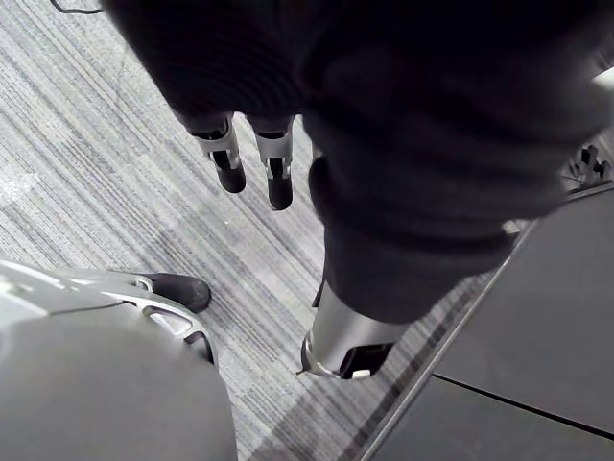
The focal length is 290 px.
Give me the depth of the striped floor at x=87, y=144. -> Around 53.2 centimetres.
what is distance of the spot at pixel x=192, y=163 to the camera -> Around 57.7 centimetres.
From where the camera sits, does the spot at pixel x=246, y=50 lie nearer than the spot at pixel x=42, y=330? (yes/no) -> Yes.
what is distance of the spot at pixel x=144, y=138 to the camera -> Around 55.8 centimetres.
